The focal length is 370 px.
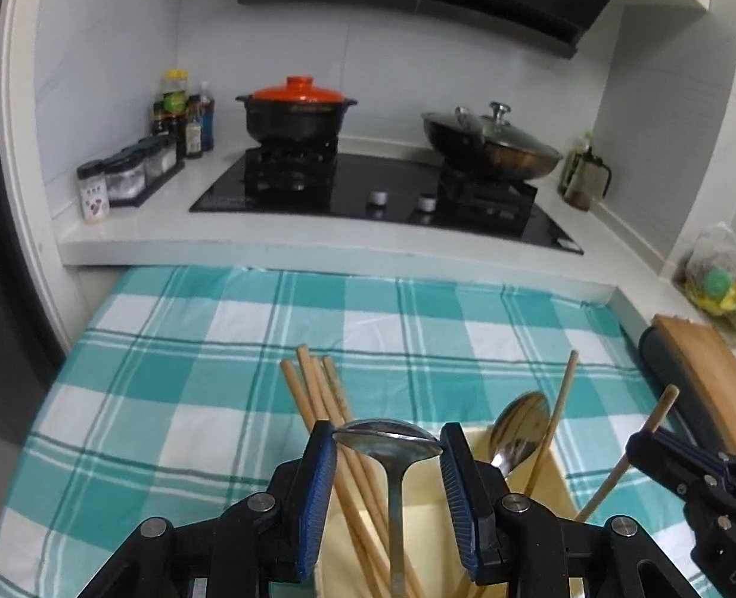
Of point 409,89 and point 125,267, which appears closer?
point 125,267

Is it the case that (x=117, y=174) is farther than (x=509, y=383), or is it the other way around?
(x=117, y=174)

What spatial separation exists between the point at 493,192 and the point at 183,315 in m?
0.638

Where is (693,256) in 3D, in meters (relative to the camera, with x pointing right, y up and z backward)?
(0.741, 0.126, -0.596)

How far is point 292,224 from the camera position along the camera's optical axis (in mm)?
568

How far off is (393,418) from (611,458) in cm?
27.2

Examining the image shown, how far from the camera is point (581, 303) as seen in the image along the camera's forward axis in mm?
596

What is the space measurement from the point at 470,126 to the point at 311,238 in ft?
0.953

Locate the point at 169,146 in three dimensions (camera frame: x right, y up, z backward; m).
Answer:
(-0.456, 0.362, -0.709)

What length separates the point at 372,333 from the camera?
1.527 feet

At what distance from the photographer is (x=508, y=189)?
74.3cm

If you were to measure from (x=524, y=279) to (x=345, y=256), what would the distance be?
0.962 ft

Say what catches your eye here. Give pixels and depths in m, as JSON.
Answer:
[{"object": "ladle", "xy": [389, 440], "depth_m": 0.110}]

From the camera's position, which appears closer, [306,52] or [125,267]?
[125,267]

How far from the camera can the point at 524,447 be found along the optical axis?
0.202 meters

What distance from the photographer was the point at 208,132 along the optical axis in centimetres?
87.4

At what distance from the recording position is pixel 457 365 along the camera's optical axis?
440 millimetres

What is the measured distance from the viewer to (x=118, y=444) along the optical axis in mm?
287
